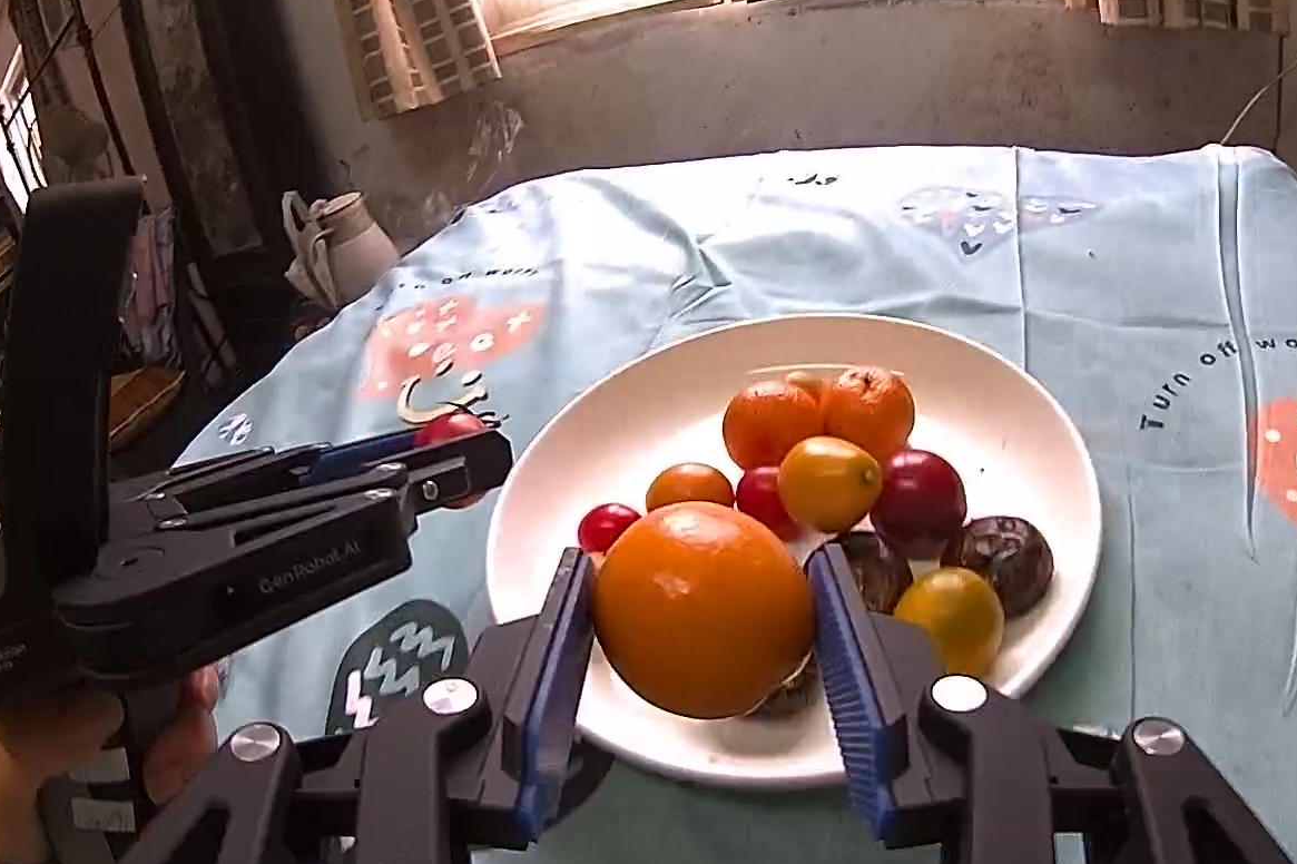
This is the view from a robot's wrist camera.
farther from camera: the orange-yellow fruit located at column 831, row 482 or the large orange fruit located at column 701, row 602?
The orange-yellow fruit.
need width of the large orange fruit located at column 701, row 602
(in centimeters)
3.6 centimetres.
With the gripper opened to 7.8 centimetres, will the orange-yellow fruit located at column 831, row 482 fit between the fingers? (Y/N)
Y.
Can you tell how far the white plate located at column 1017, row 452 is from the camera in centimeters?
28.7 centimetres.
